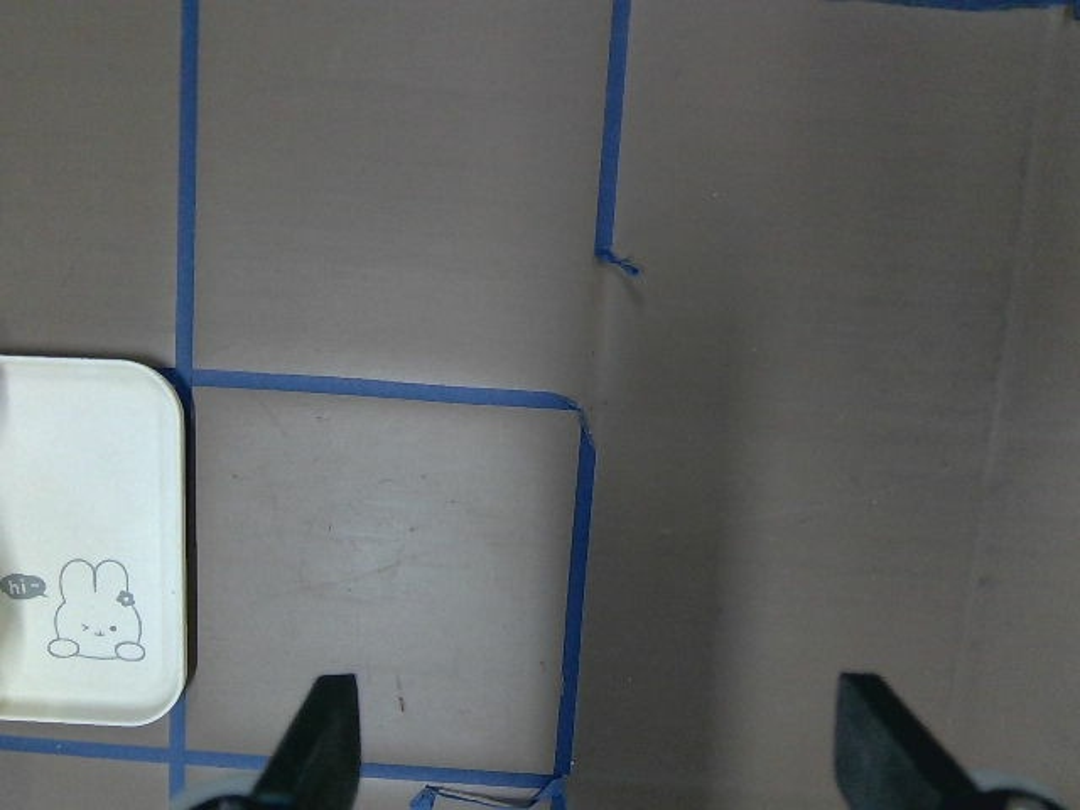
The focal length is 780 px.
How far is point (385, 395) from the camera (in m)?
0.463
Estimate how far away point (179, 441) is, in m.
0.459
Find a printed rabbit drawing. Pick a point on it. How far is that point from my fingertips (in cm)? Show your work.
Where the fingertips would meet: pixel (604, 688), depth ≈ 16.0 cm
Printed rabbit drawing: pixel (98, 625), depth ≈ 47.9 cm
Ahead = object depth − fingertip depth = 47.9 − 16.0 = 31.9 cm
Right of the fingertips ≈ -28.5 cm
Down from the fingertips ≈ 7.6 cm
Straight-line distance = √(ahead² + right² + down²) = √(31.9² + (-28.5)² + 7.6²) = 43.4 cm
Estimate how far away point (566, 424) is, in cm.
46.5
